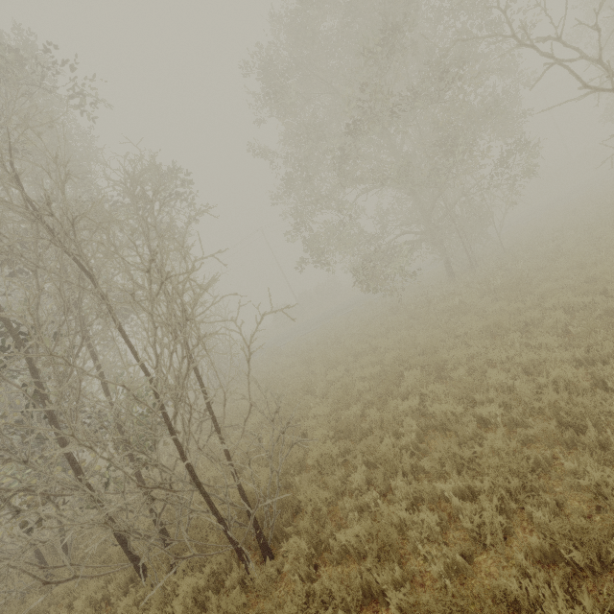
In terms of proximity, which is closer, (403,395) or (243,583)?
(243,583)

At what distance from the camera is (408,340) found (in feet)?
34.6

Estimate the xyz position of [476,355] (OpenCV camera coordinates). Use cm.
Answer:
(423, 121, 767)

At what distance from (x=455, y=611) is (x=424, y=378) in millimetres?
4642

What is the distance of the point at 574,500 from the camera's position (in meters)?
3.74

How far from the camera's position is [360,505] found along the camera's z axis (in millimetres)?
5027

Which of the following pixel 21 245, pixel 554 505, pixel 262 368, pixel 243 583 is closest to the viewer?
pixel 554 505

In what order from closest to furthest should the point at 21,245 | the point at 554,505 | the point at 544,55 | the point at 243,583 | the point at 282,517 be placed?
the point at 554,505, the point at 243,583, the point at 282,517, the point at 544,55, the point at 21,245

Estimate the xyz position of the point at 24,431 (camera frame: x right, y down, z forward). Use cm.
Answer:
(-692, 304, 752)

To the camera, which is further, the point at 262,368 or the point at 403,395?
the point at 262,368

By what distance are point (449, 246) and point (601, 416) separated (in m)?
13.1

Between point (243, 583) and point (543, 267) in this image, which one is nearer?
point (243, 583)

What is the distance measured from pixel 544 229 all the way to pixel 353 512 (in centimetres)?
1839

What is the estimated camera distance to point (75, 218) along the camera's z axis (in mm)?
4484

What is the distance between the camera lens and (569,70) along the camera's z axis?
6.27 m

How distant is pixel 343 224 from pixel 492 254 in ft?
28.6

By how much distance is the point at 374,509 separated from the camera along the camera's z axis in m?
4.74

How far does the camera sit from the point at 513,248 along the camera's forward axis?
52.5 ft

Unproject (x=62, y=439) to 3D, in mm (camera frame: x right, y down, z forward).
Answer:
(-3983, 2167, 5008)

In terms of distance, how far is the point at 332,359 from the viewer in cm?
1307
